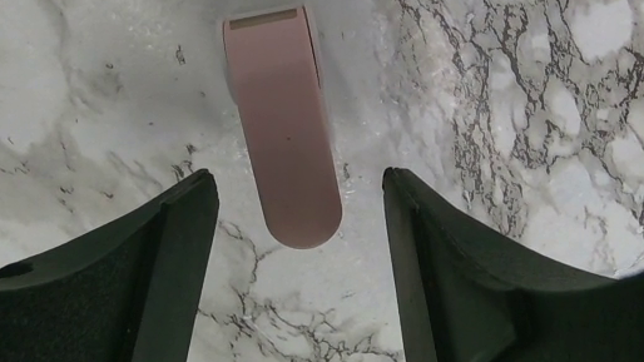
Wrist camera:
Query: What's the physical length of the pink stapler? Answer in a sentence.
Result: Measured along its longest side, the pink stapler is about 66 mm.
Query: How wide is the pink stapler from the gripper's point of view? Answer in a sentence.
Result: A grasp on the pink stapler requires a jaw opening of about 22 mm.
